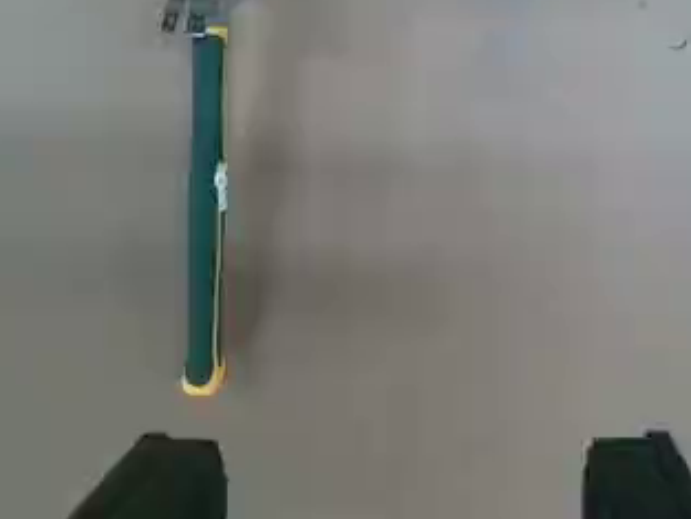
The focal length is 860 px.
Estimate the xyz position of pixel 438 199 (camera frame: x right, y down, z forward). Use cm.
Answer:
(6.2, -4.0, 56.5)

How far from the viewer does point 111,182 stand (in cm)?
59.7

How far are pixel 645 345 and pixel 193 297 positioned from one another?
0.982 ft

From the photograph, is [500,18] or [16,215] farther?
[16,215]

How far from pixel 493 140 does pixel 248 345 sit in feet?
0.715

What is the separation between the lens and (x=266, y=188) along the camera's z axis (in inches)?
22.88

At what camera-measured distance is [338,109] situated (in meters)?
0.563

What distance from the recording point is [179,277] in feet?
1.978

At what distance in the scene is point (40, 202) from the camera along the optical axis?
23.92 inches

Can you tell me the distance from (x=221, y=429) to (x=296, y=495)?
2.75 inches

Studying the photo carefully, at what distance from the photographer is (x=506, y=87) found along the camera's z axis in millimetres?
544

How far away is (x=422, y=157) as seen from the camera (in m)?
0.561

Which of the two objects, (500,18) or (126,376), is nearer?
(500,18)

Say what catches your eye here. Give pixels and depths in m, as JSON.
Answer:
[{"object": "hammer", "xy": [204, 206], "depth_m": 0.546}]

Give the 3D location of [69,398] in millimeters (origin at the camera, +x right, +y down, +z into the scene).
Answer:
(-188, 95, 633)

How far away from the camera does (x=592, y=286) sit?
56.1cm

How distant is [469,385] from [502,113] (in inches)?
7.32
